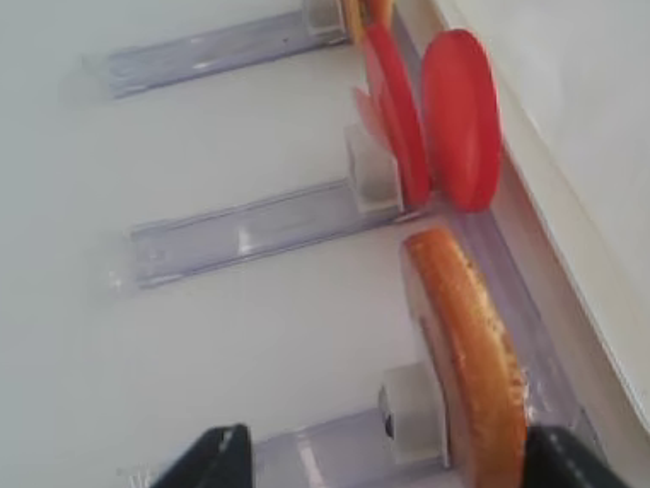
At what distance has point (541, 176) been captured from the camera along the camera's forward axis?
405mm

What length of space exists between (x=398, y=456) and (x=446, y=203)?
0.437ft

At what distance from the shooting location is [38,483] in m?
0.344

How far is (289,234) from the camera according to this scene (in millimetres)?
406

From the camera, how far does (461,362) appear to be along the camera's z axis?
246 mm

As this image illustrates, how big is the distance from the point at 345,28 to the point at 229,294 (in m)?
0.180

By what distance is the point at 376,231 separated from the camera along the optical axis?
402 millimetres

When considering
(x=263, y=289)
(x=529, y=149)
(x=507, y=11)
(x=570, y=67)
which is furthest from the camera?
(x=507, y=11)

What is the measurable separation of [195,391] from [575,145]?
221 millimetres

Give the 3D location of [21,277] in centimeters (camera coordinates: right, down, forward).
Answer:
(-14.4, 1.6, 41.1)

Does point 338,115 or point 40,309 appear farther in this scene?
point 338,115

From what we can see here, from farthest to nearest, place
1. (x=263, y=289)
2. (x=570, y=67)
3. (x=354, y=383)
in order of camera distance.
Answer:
1. (x=570, y=67)
2. (x=263, y=289)
3. (x=354, y=383)

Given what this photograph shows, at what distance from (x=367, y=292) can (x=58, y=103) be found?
0.222 metres

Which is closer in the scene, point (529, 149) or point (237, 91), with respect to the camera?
point (529, 149)

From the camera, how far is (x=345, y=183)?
0.420 metres

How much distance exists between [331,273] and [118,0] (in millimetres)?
257

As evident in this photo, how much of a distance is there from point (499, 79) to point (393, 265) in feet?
0.436

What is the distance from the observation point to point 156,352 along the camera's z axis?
1.229ft

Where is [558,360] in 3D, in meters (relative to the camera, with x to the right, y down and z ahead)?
(0.097, 0.049, 0.341)

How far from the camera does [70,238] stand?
0.422m

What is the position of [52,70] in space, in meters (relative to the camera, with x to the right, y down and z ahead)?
(-0.158, -0.100, 0.502)

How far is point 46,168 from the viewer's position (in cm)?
45.4

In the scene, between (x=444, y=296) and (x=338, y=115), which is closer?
(x=444, y=296)
